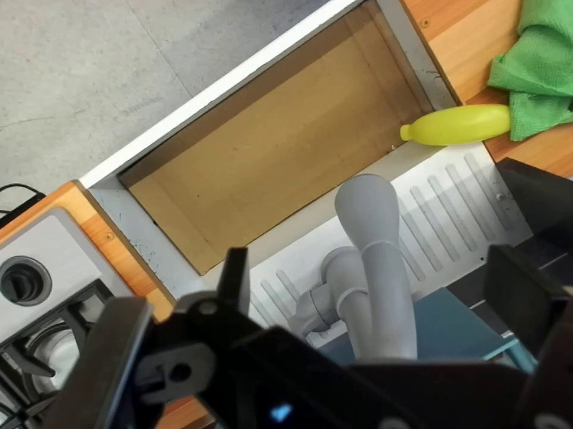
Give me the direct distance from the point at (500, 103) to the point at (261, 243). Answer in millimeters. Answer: That's roughly 277 mm.
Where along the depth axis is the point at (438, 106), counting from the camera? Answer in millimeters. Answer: That's 451 mm.
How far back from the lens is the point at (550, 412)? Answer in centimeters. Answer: The point at (550, 412) sits about 7.0 cm away.
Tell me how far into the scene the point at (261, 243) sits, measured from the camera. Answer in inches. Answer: Looks like 19.5 in.
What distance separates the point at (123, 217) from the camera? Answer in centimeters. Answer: 45.6 cm.
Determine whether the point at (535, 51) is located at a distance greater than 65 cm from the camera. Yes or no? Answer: No
